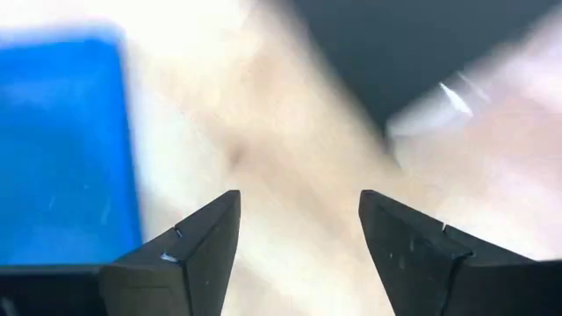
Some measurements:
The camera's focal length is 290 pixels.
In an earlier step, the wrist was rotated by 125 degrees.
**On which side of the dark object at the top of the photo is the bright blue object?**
The bright blue object is to the left of the dark object.

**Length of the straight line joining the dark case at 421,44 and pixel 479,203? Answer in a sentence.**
The distance from the dark case at 421,44 to pixel 479,203 is 0.076m.

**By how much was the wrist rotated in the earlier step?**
The wrist was rotated by 125 degrees.

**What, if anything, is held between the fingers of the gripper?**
Nothing

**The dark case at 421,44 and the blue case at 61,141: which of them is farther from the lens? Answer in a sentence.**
Between the dark case at 421,44 and the blue case at 61,141, the one lying at greater depth is the blue case.

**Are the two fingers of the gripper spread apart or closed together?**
Spread apart

